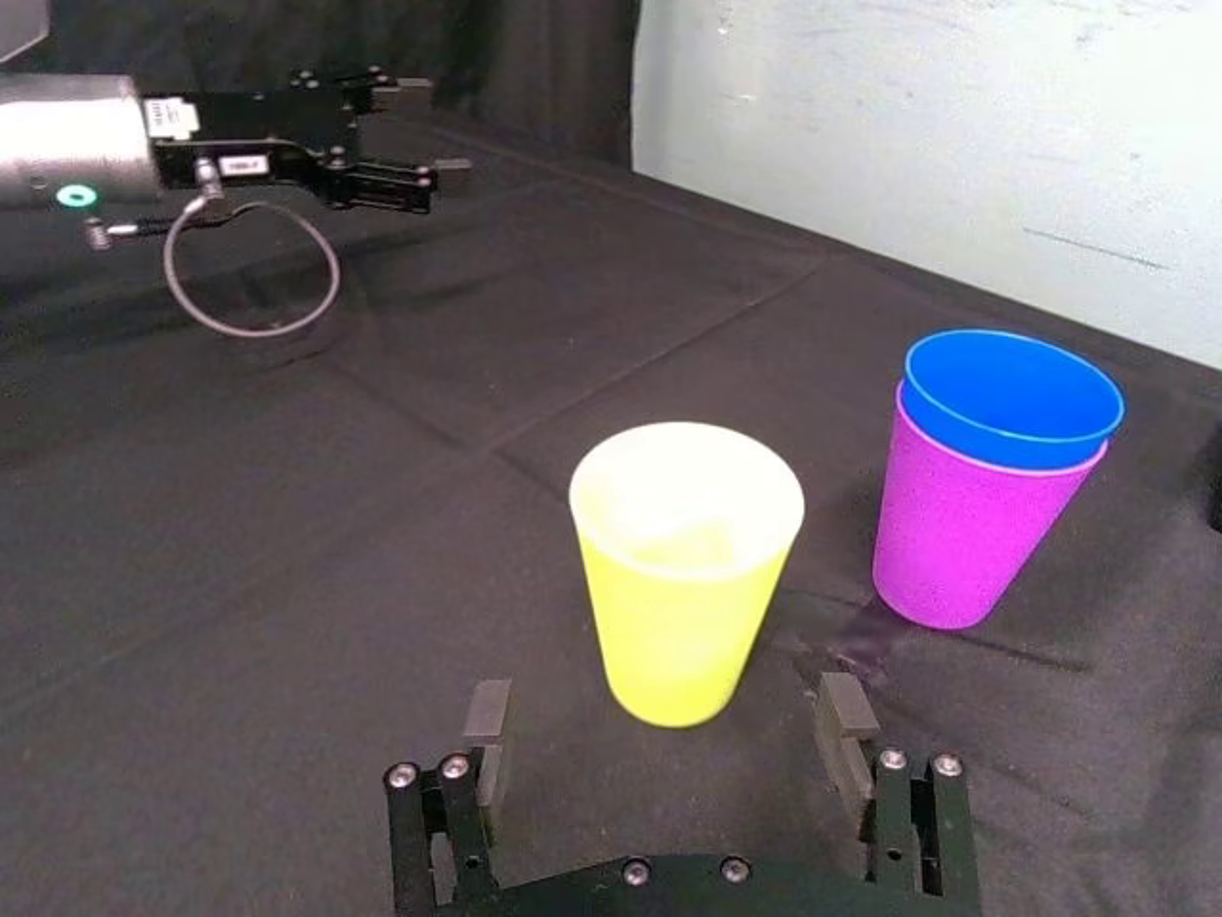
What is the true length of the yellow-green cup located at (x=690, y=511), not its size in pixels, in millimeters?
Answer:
It measures roughly 92 mm.
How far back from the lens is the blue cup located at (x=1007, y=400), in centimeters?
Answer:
Looks like 26.4 cm.
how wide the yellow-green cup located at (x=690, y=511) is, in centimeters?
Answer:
Something like 5.6 cm.
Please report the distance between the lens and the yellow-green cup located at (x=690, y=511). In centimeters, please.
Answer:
Maybe 23.7 cm.
